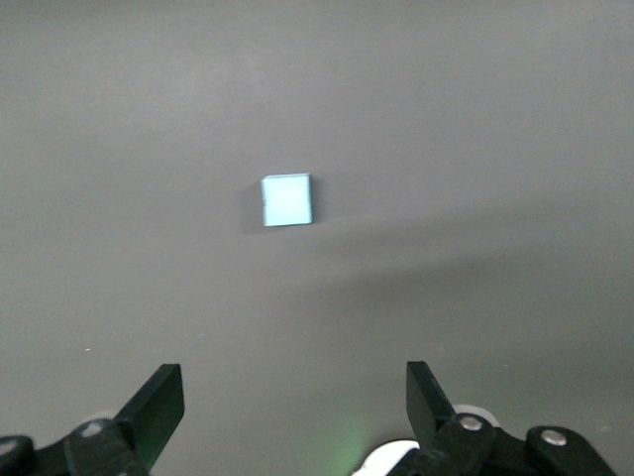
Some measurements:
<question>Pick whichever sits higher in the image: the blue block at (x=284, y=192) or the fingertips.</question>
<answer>the blue block at (x=284, y=192)</answer>
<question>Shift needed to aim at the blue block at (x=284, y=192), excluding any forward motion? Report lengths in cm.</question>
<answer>3.6 centimeters left and 9.6 centimeters up</answer>
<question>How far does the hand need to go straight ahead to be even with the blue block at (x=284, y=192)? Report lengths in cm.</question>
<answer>34.4 centimeters</answer>
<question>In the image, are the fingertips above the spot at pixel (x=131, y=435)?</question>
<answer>yes</answer>
